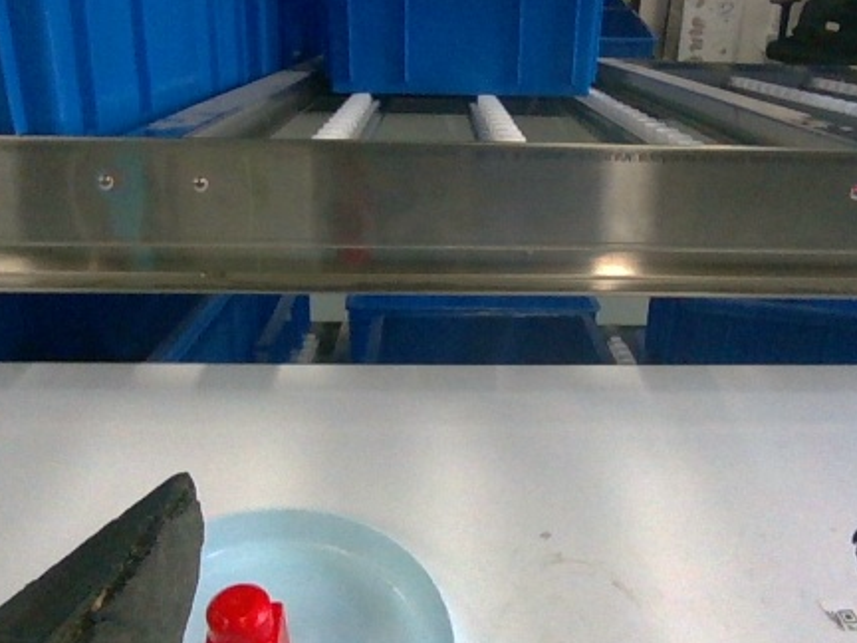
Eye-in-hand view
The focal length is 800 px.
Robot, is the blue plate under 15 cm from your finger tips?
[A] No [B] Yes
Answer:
A
